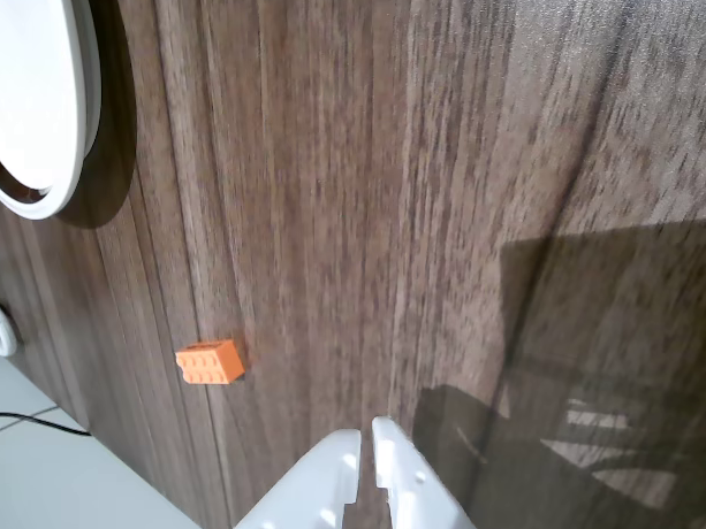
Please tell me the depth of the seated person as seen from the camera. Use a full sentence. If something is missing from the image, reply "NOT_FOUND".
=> NOT_FOUND
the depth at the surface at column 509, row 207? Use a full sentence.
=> From where the picture was taken, the surface at column 509, row 207 is about 0.102 meters away.
